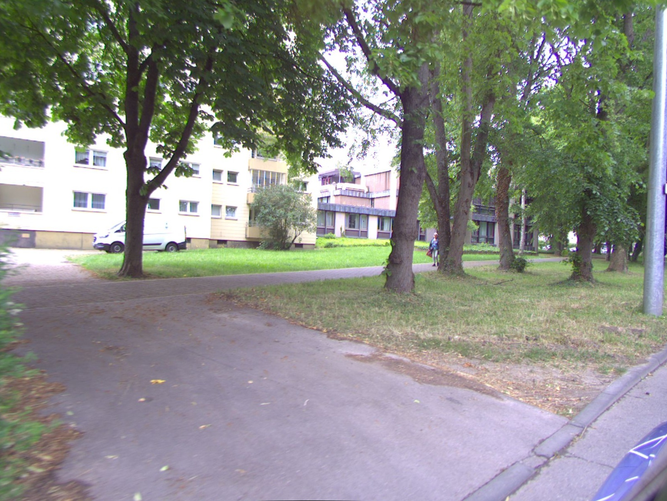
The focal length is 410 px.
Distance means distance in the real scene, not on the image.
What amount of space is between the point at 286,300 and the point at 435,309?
2925 millimetres

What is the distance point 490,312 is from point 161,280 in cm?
818

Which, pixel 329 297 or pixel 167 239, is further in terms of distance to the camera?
pixel 167 239

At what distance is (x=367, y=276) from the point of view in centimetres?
1411

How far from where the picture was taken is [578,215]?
1471 cm

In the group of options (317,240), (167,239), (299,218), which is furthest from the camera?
(317,240)

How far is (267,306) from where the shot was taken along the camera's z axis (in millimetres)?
7842

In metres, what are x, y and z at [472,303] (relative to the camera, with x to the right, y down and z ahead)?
(3.03, 1.11, 9.27)

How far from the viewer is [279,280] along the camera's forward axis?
485 inches

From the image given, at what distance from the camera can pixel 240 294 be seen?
29.7 ft

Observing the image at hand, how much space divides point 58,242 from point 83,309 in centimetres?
2137

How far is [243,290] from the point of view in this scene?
952 centimetres

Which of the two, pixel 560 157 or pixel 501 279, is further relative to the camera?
pixel 501 279

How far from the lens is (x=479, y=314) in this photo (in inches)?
297

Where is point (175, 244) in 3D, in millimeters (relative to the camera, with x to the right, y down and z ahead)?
(-9188, -329, 23557)

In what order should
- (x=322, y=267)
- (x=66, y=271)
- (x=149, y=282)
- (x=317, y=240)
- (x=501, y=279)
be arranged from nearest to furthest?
(x=149, y=282) < (x=66, y=271) < (x=501, y=279) < (x=322, y=267) < (x=317, y=240)

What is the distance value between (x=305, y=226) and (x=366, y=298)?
22.3 m

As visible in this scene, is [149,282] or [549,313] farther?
[149,282]

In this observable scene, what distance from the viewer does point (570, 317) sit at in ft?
25.2

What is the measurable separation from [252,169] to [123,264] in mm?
21493

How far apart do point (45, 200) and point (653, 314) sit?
2830 centimetres

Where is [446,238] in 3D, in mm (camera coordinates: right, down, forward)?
(4277, -434, 15960)

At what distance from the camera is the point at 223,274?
1352 cm
